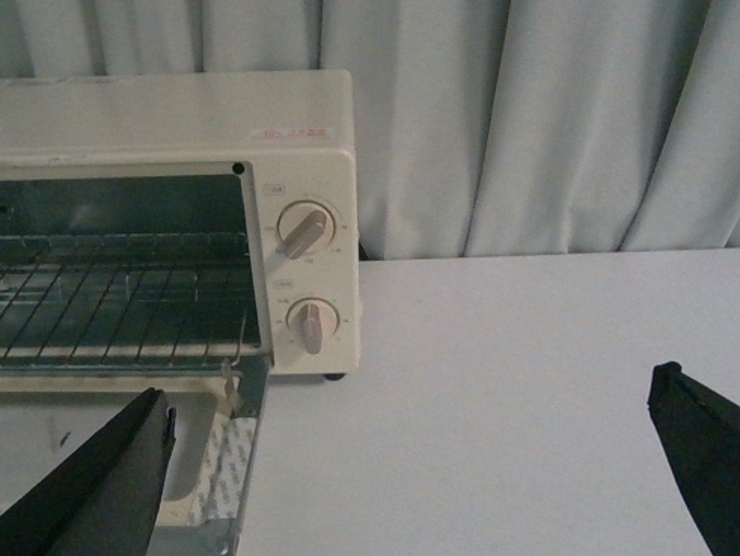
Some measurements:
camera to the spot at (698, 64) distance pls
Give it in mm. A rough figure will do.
519

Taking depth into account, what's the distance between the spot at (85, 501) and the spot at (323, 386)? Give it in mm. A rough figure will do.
402

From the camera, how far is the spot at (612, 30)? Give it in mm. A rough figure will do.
500

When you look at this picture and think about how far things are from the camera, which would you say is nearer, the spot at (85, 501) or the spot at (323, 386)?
spot at (85, 501)

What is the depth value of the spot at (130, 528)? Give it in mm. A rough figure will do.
84

